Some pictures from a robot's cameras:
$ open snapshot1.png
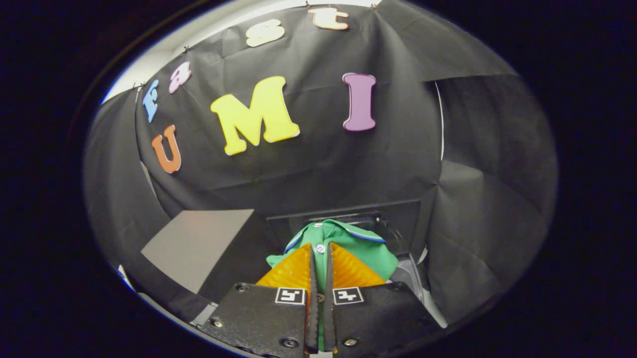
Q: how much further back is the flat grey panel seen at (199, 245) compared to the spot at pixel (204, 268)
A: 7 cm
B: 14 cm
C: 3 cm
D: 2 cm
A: A: 7 cm
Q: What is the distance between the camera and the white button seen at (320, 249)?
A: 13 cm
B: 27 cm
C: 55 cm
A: A: 13 cm
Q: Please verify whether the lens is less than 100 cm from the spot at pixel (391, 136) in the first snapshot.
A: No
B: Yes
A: B: Yes
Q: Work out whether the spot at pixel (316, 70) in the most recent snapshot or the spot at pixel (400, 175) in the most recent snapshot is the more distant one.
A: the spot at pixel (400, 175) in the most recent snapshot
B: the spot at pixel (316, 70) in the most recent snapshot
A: A: the spot at pixel (400, 175) in the most recent snapshot
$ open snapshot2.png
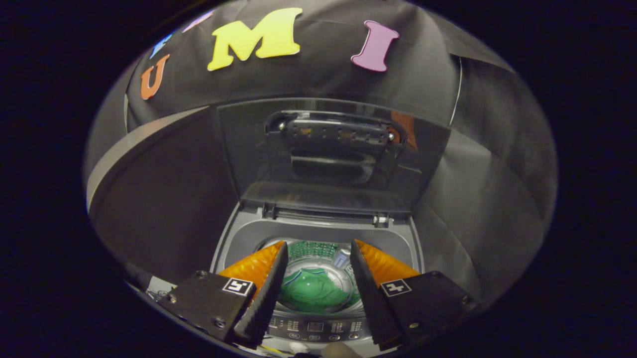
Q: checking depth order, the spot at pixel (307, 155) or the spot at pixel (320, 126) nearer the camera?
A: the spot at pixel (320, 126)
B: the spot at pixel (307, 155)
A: A: the spot at pixel (320, 126)
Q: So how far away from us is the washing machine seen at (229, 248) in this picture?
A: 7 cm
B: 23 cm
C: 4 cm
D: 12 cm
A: B: 23 cm
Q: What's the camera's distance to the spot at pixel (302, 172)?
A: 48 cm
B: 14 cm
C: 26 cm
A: C: 26 cm
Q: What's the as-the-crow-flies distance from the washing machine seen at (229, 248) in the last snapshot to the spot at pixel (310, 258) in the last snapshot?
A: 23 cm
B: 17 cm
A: B: 17 cm
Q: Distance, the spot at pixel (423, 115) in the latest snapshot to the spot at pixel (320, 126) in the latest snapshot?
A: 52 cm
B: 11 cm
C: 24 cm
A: A: 52 cm
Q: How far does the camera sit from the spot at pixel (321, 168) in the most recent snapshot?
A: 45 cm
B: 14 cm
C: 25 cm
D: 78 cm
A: C: 25 cm
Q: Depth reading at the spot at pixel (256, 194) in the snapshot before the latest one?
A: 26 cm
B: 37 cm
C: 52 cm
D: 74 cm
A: D: 74 cm
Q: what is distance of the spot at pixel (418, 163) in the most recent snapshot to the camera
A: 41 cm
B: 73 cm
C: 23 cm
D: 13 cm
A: C: 23 cm
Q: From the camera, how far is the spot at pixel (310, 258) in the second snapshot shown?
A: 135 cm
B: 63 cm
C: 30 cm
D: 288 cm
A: C: 30 cm
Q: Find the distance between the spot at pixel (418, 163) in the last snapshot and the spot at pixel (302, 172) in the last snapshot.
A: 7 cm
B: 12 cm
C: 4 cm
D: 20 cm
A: D: 20 cm
